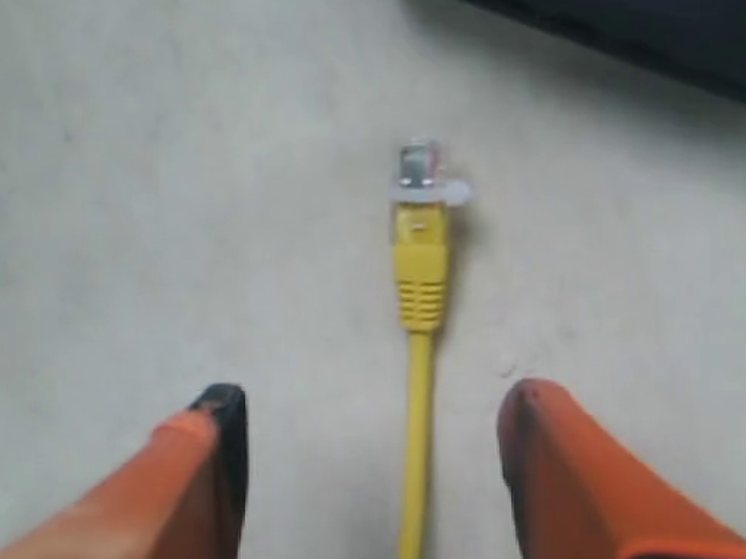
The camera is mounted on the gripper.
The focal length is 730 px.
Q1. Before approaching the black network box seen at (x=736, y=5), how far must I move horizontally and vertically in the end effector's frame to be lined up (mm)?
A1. Move the gripper 61 millimetres to the right and 65 millimetres up.

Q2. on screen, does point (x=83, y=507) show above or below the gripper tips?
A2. In the shot, point (x=83, y=507) is below the gripper tips.

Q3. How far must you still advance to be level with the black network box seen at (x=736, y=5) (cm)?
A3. Close to 3.2 centimetres.

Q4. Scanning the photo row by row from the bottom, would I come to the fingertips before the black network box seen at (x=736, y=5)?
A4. Yes.

